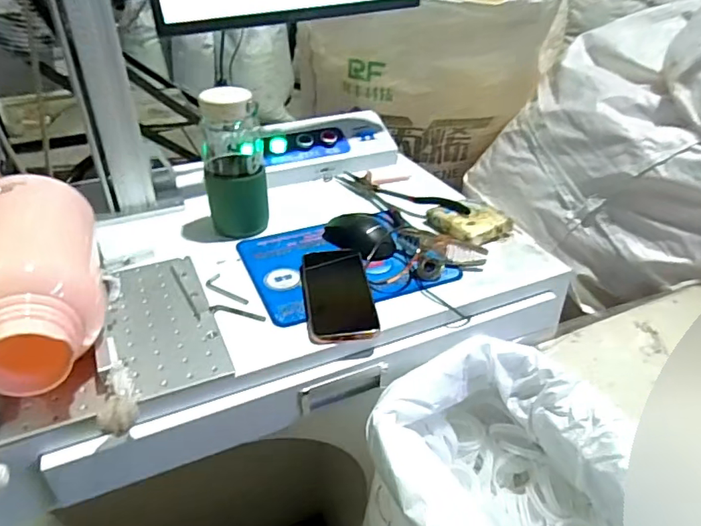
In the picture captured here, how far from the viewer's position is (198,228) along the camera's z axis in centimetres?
77.9

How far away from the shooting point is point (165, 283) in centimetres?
65.4

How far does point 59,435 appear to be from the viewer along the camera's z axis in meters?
0.480

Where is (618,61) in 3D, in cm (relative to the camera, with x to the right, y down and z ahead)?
(49.6, -37.3, 99.5)

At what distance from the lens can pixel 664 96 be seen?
862mm

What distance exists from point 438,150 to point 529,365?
0.667 metres

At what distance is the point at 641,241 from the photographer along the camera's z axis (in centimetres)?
86.2

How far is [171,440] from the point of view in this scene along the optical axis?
0.537m

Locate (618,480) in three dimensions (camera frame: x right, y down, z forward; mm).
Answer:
(283, 229, 556)

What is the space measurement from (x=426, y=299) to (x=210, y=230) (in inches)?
13.45

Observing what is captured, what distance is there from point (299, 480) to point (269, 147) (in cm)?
61.0

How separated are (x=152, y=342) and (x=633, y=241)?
0.742 m

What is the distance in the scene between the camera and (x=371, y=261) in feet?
2.300

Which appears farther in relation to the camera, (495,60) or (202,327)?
(495,60)

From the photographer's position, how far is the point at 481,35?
1.038 m

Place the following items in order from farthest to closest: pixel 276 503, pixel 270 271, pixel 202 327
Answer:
pixel 276 503, pixel 270 271, pixel 202 327

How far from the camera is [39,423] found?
1.569ft

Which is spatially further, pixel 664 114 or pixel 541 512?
pixel 664 114

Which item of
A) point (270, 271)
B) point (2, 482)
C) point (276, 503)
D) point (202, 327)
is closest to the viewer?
point (2, 482)

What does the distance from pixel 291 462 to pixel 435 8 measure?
892 mm

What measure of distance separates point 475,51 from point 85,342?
0.900m

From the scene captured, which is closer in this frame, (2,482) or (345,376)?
(2,482)

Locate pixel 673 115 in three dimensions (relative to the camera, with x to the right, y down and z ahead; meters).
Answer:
(0.508, -0.231, 0.842)
